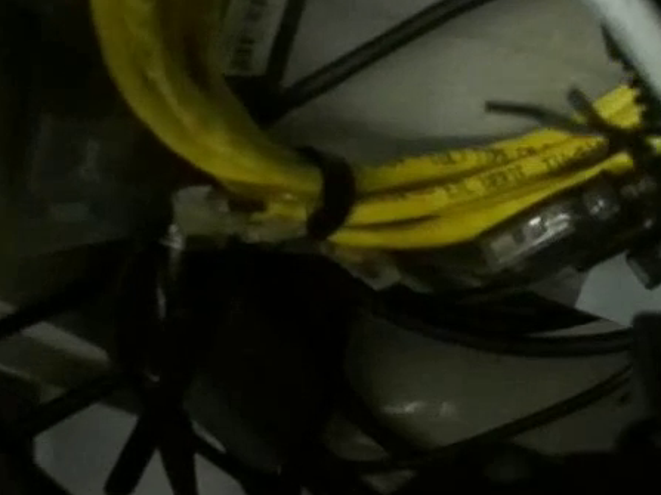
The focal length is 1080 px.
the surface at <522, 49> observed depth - 22.5cm
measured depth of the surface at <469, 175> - 22.4cm
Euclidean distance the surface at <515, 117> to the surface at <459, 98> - 1.3cm
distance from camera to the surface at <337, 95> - 23.7cm
